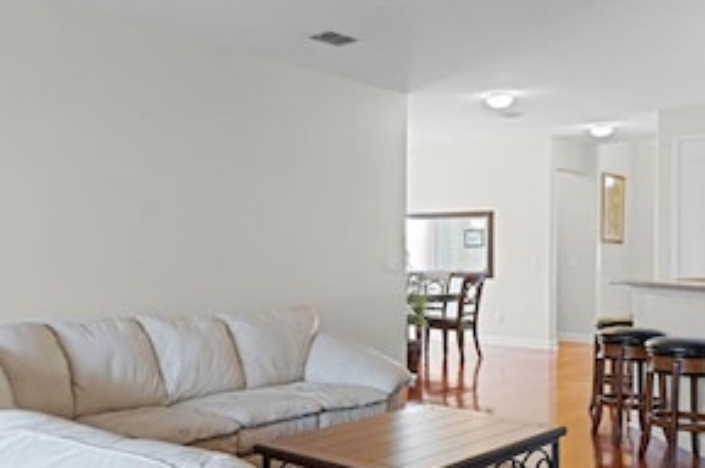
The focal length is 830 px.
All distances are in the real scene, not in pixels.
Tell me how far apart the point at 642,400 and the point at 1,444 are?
4.36 m

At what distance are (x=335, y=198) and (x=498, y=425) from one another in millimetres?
3378

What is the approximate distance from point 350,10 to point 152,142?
1485mm

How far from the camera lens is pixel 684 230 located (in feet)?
27.8

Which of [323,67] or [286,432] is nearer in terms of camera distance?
[286,432]

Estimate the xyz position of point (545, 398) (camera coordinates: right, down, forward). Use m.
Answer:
(1.52, 1.33, 6.86)

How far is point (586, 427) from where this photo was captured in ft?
19.3

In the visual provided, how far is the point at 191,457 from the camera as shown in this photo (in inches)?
57.1

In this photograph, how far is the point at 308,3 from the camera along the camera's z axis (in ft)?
16.1

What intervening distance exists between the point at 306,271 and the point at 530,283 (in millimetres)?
4511

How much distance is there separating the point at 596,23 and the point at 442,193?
225 inches

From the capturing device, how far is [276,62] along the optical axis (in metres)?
6.23

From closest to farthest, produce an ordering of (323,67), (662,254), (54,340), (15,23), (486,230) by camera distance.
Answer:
(54,340) → (15,23) → (323,67) → (662,254) → (486,230)

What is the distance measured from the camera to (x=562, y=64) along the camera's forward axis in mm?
6497

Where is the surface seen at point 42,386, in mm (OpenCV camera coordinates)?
(-1396, 687, 3565)

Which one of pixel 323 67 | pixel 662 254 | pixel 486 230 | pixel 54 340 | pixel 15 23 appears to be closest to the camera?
pixel 54 340

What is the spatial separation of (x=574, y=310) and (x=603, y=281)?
53cm

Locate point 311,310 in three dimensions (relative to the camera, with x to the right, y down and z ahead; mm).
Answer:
(-283, 502, 5363)

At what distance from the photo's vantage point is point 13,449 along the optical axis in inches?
62.0

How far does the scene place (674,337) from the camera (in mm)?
5195

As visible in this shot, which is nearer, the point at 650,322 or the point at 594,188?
the point at 650,322

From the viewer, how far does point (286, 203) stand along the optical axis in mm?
6301

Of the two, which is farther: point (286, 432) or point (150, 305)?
point (150, 305)
